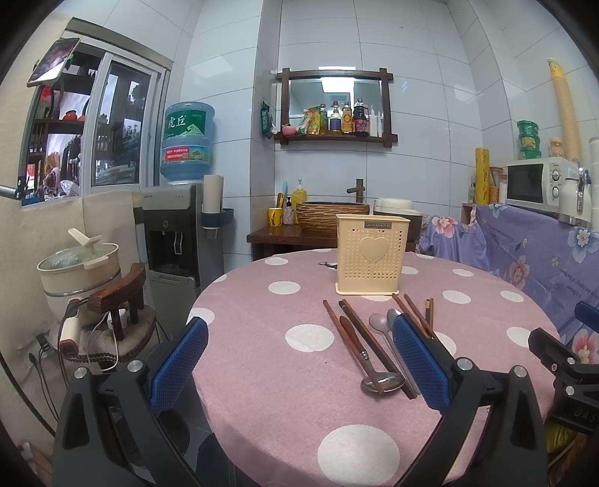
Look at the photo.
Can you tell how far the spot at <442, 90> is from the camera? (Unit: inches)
around 42.0 inches
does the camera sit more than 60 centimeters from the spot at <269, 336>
no
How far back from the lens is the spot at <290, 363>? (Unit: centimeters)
around 25.5 centimeters
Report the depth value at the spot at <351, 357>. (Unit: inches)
around 10.4 inches
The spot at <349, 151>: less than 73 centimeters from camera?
no
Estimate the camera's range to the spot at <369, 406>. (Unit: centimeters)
around 18.3 centimeters
